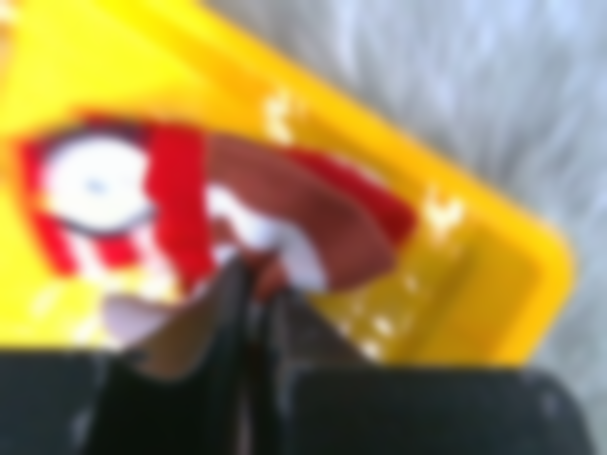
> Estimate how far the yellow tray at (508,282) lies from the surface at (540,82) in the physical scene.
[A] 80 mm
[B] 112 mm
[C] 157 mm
B
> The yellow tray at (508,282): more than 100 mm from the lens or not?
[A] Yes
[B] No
A
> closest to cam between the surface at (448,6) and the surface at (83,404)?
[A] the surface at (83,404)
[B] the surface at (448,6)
A
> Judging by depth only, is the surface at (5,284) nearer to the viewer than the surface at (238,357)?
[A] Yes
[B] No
B
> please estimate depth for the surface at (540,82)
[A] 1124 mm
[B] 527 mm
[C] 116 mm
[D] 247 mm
D
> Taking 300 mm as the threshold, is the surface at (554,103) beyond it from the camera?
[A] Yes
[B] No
B
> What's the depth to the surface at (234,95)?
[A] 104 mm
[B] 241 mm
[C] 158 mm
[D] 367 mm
B
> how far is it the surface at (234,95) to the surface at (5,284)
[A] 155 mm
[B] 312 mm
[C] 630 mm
A
